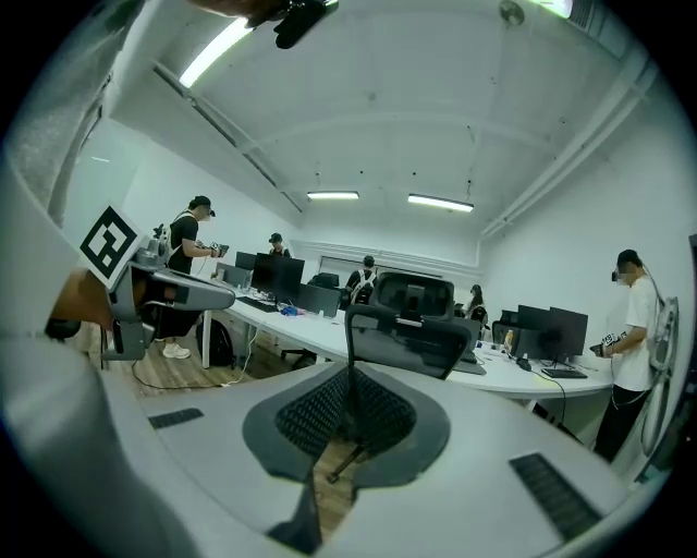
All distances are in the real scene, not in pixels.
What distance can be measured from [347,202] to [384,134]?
2409 millimetres

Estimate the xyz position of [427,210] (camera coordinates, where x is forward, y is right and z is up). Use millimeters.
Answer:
(3848, 2025, 1762)

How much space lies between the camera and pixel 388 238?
13.766 ft

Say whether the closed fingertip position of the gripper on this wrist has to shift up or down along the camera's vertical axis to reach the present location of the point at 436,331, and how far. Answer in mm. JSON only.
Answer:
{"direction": "down", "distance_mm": 142}

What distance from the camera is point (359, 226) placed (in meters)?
4.462

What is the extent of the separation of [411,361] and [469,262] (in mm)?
4029

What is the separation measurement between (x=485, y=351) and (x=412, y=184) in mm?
3383

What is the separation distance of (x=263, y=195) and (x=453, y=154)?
168.31 inches

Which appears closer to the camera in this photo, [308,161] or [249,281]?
[249,281]

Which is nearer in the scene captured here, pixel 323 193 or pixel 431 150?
pixel 431 150

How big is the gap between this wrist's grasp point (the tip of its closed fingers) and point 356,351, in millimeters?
662

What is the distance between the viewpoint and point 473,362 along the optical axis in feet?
2.565

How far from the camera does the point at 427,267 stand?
3.836 metres

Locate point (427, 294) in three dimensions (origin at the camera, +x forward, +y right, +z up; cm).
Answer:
(57.2, 28.9, -5.9)

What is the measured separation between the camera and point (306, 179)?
3821 mm

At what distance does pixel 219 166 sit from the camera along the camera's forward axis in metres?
2.478

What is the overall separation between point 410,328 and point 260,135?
4.010 m

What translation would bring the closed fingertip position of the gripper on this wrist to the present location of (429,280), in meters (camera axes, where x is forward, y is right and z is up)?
(0.433, 0.287, 0.047)

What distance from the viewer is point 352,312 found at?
0.677 metres

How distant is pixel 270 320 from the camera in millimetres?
991

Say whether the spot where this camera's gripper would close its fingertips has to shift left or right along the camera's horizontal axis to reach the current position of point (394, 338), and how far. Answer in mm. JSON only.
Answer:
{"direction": "right", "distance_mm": 188}

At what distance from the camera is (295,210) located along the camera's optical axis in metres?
4.951

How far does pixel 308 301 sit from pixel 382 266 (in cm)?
314.4

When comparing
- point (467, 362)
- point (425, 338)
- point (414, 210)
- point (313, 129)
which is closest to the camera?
point (425, 338)

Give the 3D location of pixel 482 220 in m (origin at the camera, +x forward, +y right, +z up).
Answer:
(3.338, 3.361, 1.465)

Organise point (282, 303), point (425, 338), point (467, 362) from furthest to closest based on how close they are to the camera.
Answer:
point (282, 303), point (467, 362), point (425, 338)

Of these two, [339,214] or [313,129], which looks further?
[339,214]
